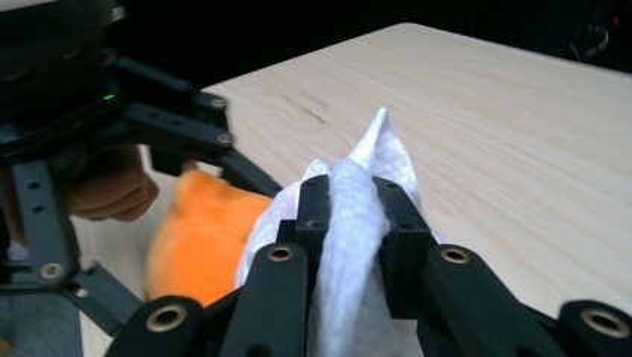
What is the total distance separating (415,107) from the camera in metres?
0.38

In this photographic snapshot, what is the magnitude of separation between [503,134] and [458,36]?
0.30 meters

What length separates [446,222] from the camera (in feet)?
0.80

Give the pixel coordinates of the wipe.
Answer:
(373,149)

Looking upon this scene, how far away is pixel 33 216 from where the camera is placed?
11.4cm

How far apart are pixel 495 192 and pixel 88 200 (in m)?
0.28

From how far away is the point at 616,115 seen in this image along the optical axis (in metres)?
0.33

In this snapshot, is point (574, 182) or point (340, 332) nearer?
point (340, 332)

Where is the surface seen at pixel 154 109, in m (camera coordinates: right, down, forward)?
(-0.075, -0.032, 0.151)

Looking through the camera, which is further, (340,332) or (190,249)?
(190,249)

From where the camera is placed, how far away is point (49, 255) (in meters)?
0.11

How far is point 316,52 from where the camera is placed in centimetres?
54.2

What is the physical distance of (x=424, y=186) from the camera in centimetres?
27.6

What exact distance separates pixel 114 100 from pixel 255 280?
126 millimetres

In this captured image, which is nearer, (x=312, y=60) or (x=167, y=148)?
(x=167, y=148)

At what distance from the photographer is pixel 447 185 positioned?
27.5cm

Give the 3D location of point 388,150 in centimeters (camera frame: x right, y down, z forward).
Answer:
(3.0, -1.1, 13.6)

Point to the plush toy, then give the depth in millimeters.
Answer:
[198,240], 113 millimeters

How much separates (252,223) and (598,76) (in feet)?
1.58
